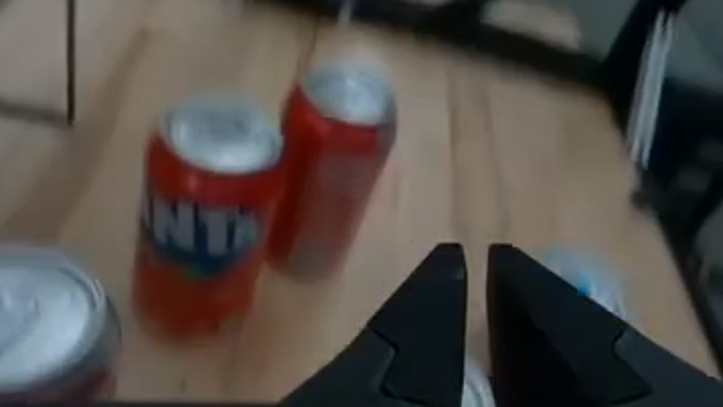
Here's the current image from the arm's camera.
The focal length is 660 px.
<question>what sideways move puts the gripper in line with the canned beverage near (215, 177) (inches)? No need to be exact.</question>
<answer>4 to the left</answer>
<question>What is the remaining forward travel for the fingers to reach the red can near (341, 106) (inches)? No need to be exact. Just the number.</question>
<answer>10</answer>
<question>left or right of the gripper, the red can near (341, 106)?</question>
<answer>left</answer>
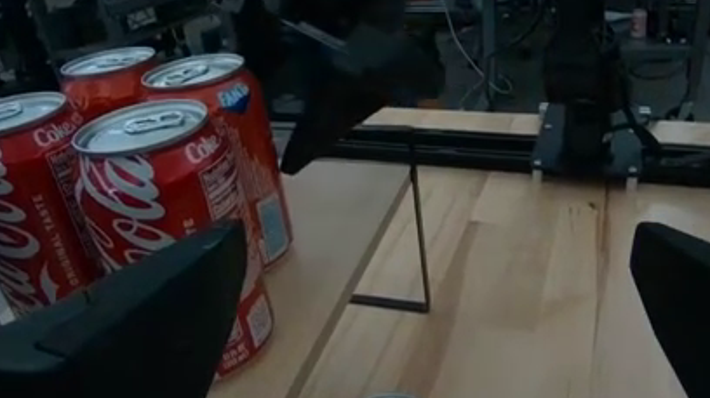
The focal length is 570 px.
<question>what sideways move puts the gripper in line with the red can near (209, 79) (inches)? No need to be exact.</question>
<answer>4 to the left</answer>
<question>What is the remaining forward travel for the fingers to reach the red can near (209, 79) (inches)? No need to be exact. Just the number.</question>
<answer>8</answer>
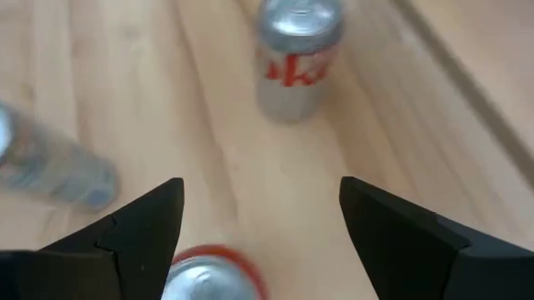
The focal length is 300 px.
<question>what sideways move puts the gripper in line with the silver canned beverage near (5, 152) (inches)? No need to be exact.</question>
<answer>5 to the left</answer>
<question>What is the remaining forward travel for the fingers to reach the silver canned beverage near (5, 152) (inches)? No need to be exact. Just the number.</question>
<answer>2</answer>
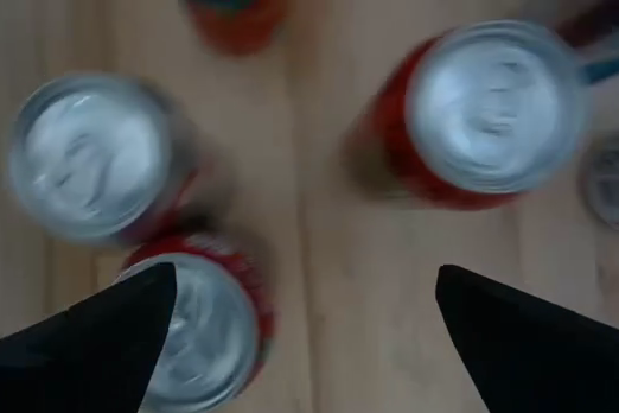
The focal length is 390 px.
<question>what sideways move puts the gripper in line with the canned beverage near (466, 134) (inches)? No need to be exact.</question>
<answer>2 to the right</answer>
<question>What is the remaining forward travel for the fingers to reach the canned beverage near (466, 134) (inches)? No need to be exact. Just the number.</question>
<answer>1</answer>
